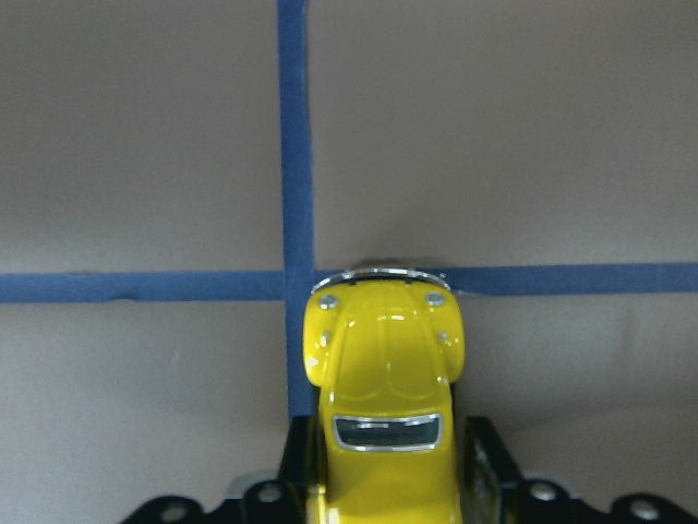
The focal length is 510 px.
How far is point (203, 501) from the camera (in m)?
0.177
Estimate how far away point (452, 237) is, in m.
0.167
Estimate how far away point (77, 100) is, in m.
0.164
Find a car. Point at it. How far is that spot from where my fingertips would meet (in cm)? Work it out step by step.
Where the fingertips would meet: at (391, 445), depth ~ 16.0 cm
Car: at (384, 371), depth ~ 13.9 cm
Ahead = object depth - fingertip depth = 13.9 - 16.0 = -2.1 cm
Right of the fingertips ~ -0.4 cm
Down from the fingertips ~ -2.8 cm
Straight-line distance = sqrt(ahead**2 + right**2 + down**2) = sqrt((-2.1)**2 + (-0.4)**2 + (-2.8)**2) = 3.5 cm
